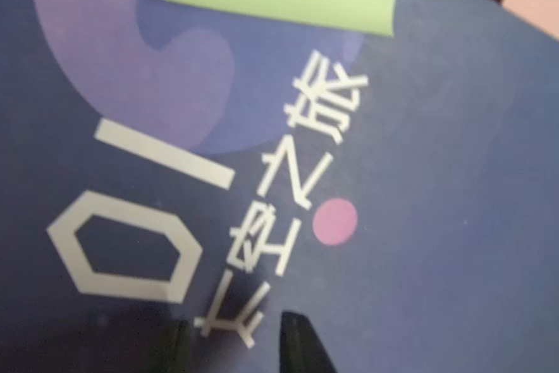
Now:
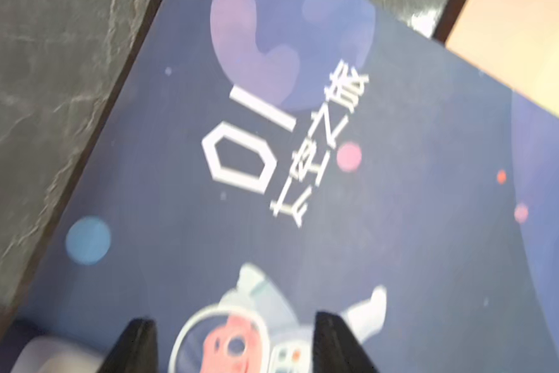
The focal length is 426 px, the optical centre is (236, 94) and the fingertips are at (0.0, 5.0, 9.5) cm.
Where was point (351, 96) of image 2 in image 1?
[336, 115]
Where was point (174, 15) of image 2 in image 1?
out of view
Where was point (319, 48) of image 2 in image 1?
[269, 30]
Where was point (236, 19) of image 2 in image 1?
out of view
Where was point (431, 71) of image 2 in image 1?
[479, 54]
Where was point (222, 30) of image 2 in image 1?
[61, 4]
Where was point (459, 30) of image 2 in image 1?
out of view
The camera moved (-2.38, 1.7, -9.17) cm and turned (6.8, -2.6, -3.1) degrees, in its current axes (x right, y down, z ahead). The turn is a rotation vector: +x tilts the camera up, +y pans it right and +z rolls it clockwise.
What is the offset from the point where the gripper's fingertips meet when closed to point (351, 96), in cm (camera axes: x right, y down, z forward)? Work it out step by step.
Match in image 1: (336, 115)
Lens distortion: small
Corrected for the turn = (336, 115) rotated by (-6.8, 2.6, 3.1) degrees = (355, 173)
Parallax in y = 173 - 96 = 77 px
Pixels from centre = 173 - 94 = 79 px
Depth = (focal length × move down - pixels from centre × move ahead) / parallax = (426 × 1.7 - 79 × (-9.17)) / 77 = (724.2 - (-724.43)) / 77 = 1448.63 / 77 = 18.8 cm
Right of the camera = (x - centre x) × depth / focal length = (351 - 236) × 18.8 / 426 = 5.1 cm
Down from the camera = (y - centre y) × depth / focal length = (96 - 94) × 18.8 / 426 = 0.1 cm
Offset = (right, down, depth) - fingertips = (5.1, 0.1, 18.8) - (0.0, 5.0, 9.5) = (5.1, -4.9, 9.3) cm
Is that point where the fingertips would close? no
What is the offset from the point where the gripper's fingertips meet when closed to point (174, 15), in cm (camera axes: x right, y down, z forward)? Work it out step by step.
Match in image 1: out of view, so can't triangulate
Depth ≈ 17.6 cm
Right of the camera ≈ -2.6 cm
Down from the camera ≈ -3.1 cm
Offset = (right, down, depth) - fingertips = (-2.6, -3.1, 17.6) - (0.0, 5.0, 9.5) = (-2.6, -8.1, 8.1) cm
Is that point where the fingertips would close? no
